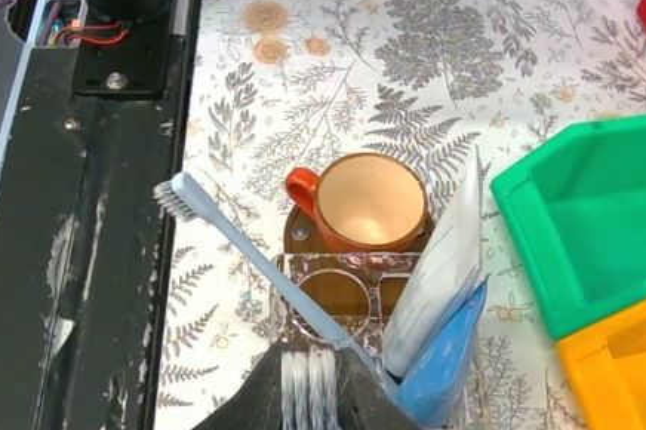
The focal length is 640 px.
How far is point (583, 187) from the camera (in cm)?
45.2
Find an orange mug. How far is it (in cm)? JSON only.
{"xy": [365, 202], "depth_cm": 37.3}
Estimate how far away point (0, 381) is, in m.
0.389
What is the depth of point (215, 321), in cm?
41.7
